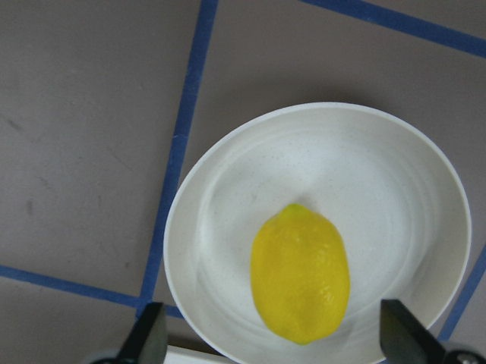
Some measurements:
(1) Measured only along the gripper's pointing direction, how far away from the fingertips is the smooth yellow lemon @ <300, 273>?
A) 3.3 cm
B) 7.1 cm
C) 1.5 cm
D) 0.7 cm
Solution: A)
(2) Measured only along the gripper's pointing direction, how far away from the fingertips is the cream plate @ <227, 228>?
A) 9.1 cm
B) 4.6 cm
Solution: A)
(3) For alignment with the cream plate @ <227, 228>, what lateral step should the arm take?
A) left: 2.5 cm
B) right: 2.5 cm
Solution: A)
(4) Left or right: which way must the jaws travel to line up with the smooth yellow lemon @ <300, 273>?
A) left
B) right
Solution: B)
